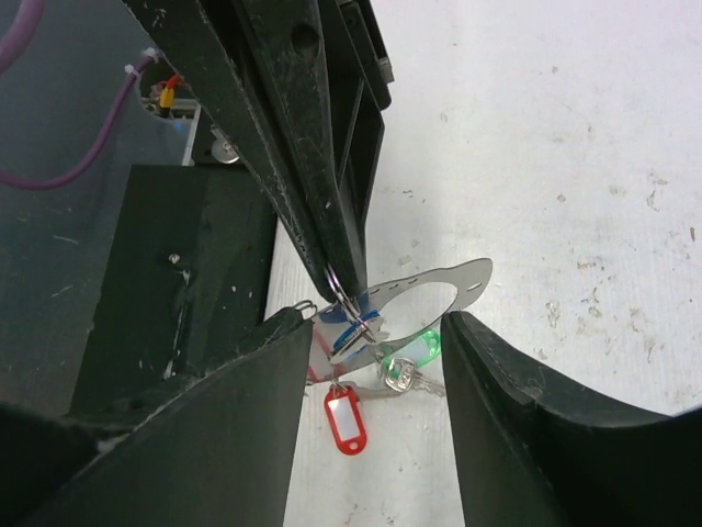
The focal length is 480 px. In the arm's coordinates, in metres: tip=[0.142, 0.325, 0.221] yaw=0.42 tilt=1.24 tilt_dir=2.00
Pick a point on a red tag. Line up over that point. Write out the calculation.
Red tag: pixel (342, 403)
Going straight down, the gripper lands at: (386, 394)
Error right in the picture ≈ -0.032 m
Error up in the picture ≈ -0.006 m
Picture right, in the arm's axes = (cos(yaw), sin(yaw)) = (cos(0.42), sin(0.42)) = (0.913, 0.408)
Picture up, in the arm's axes = (-sin(yaw), cos(yaw)) = (-0.408, 0.913)
Move = error right · picture right + error up · picture up = -0.032 · (0.913, 0.408) + (-0.006) · (-0.408, 0.913) = (-0.027, -0.019) m
Target = tip + move = (0.142, 0.325) + (-0.027, -0.019) = (0.115, 0.306) m
Distance to move = √((-0.027)² + (-0.019)²) = 0.033 m
Lined up to begin with (within 0.02 m)? 0.033 ≥ 0.02, so no
